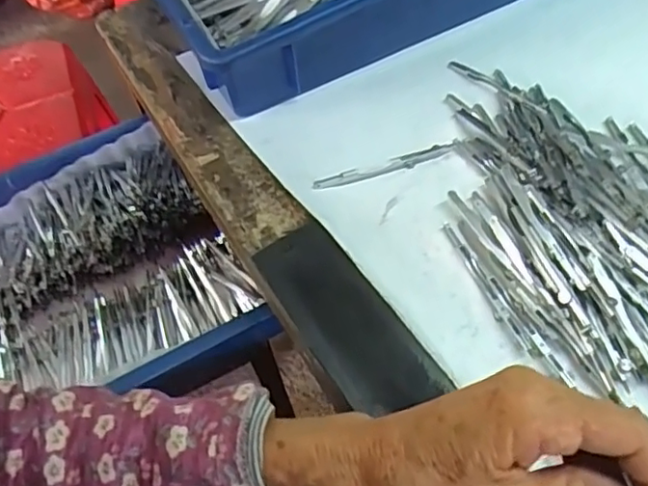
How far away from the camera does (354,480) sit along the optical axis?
9.25 inches

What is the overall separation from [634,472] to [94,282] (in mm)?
541

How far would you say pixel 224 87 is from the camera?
0.517 m

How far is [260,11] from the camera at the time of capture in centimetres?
48.3

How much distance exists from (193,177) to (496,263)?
24.6 cm

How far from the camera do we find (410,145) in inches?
18.04

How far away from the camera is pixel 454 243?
0.411m

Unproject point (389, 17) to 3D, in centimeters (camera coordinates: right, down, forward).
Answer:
(5.2, -18.0, 48.7)

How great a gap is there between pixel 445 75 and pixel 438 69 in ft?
0.054

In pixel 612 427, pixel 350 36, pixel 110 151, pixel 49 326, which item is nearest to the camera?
pixel 612 427

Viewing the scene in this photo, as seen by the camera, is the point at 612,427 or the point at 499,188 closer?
the point at 612,427

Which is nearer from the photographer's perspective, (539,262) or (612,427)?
(612,427)

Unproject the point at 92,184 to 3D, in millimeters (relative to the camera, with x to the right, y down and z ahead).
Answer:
(-256, -65, 675)

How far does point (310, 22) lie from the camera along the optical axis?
1.478 ft

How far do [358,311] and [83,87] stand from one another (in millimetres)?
820

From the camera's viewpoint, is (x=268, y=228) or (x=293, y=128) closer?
(x=268, y=228)

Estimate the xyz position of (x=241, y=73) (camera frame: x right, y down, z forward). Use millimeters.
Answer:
(-63, -129, 464)

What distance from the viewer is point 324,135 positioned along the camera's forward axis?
478 mm

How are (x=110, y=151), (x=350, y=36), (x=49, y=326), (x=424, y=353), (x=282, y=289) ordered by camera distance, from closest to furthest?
(x=424, y=353), (x=282, y=289), (x=350, y=36), (x=49, y=326), (x=110, y=151)

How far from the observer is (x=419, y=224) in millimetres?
421

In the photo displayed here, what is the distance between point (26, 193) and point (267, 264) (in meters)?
0.390

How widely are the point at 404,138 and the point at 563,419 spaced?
0.955 feet

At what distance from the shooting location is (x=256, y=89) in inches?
19.46
